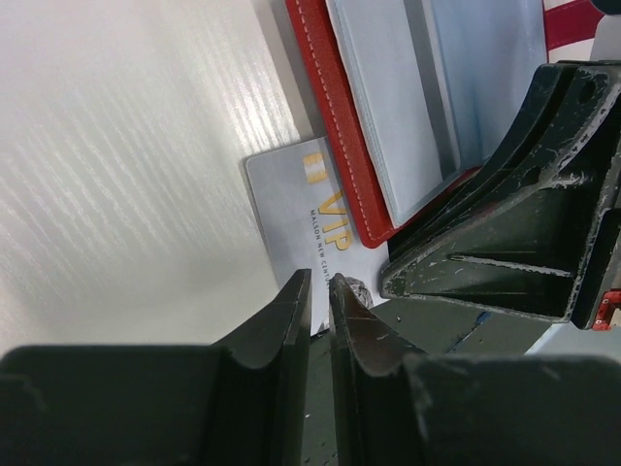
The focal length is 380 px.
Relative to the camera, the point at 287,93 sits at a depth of fourteen centimetres.
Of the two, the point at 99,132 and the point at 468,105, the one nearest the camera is the point at 99,132.
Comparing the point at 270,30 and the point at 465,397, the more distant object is the point at 270,30.
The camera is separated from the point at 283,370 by six centimetres.
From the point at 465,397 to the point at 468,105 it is eighteen centimetres.
